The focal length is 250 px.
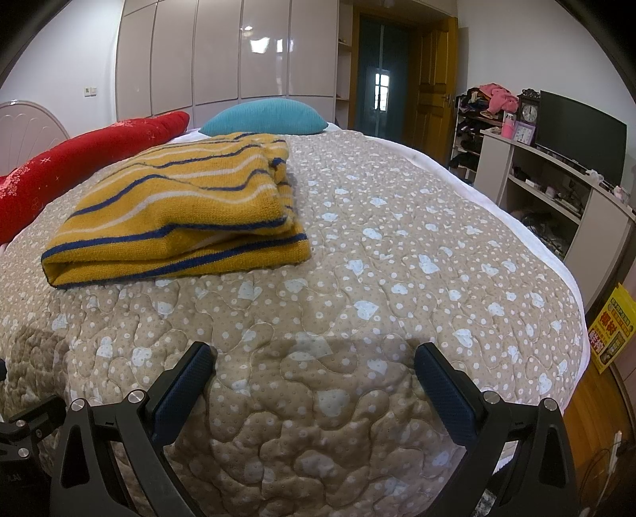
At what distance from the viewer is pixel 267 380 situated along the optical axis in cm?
9.6

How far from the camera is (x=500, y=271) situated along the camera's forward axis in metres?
0.151

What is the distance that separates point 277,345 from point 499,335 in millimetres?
127

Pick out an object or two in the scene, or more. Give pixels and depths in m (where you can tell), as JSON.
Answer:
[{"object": "bedspread", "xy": [397, 278], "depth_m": 0.142}, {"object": "sweater", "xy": [186, 207], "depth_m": 0.113}, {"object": "yellow box", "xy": [610, 330]}]

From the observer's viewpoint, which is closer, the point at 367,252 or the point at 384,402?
the point at 384,402

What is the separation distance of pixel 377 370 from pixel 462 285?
0.088 m

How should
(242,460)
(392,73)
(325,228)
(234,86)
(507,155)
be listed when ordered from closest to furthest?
(242,460) < (325,228) < (507,155) < (234,86) < (392,73)

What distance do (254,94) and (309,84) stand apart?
0.522 meters

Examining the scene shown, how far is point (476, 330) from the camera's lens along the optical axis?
11.4cm

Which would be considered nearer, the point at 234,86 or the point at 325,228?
the point at 325,228

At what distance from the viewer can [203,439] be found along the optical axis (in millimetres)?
75

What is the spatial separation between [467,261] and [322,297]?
0.400ft

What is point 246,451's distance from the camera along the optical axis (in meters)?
0.076

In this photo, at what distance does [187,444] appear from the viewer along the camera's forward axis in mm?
72

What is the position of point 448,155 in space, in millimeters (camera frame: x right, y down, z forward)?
(1479, -1274, 2174)

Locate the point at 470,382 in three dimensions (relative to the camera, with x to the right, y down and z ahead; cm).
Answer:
(5.8, 4.1, 7.0)

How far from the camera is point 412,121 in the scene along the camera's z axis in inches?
107.12

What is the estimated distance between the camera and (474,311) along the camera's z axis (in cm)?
12.4
